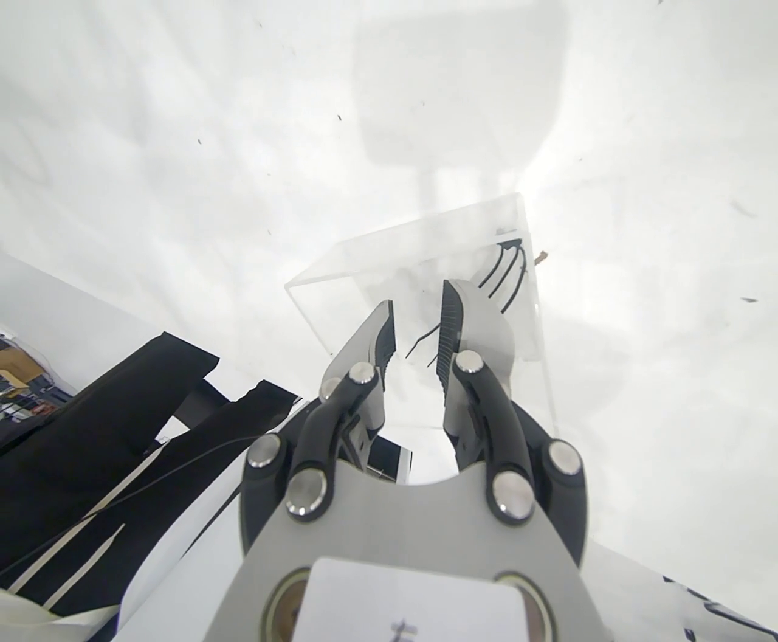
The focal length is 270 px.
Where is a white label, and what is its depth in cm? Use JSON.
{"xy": [414, 608], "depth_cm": 4.4}
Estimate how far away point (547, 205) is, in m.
0.101
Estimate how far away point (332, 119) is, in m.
0.106
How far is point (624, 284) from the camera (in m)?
0.108
